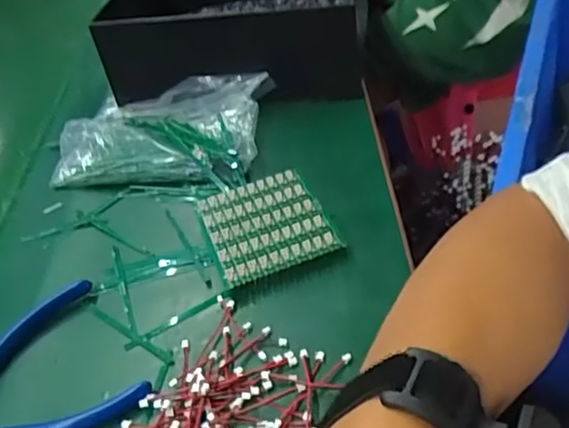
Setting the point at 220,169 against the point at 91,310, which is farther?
the point at 220,169

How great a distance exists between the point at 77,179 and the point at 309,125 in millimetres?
203

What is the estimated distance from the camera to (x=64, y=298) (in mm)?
388

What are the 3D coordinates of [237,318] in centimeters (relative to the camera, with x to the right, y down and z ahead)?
(-2.8, 6.4, 36.5)

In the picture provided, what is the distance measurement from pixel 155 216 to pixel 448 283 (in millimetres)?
247

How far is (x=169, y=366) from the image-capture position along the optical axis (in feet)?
1.138

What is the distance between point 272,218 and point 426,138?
890mm

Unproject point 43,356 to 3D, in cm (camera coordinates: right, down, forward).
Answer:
(-14.5, 8.6, 36.0)

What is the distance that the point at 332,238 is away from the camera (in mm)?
387

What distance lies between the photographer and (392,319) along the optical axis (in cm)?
29.4

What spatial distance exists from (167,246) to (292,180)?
0.331ft

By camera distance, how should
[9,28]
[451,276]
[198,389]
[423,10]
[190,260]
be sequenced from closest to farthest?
[451,276]
[198,389]
[190,260]
[423,10]
[9,28]

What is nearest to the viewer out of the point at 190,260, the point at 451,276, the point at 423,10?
the point at 451,276

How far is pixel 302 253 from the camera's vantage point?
1.255 ft

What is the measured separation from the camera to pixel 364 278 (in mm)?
373

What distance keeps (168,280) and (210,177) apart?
97 millimetres

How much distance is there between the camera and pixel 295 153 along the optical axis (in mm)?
527

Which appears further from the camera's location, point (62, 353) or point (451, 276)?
point (62, 353)

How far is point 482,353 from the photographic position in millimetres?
272

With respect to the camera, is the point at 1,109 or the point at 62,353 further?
the point at 1,109

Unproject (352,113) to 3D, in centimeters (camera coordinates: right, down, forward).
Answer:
(6.1, -8.9, 53.2)

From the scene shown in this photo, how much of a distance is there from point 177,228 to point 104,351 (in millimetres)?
106

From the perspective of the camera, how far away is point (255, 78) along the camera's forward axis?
1.707 ft
